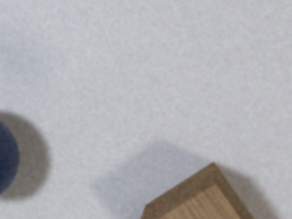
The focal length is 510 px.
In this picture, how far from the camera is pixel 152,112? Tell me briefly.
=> The z-distance from the camera to pixel 152,112 is 22.8cm.
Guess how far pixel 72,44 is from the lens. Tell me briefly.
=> The camera sees pixel 72,44 at a depth of 22.9cm.
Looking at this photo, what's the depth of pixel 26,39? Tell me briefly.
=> From the viewpoint of this photo, pixel 26,39 is 23.1cm away.
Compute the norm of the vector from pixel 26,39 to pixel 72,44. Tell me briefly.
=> The distance from pixel 26,39 to pixel 72,44 is 2.2cm.
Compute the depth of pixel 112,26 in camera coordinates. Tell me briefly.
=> Pixel 112,26 is at a depth of 22.6cm.
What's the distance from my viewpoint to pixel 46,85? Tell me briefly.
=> Seen from the camera, pixel 46,85 lies at a depth of 23.2cm.
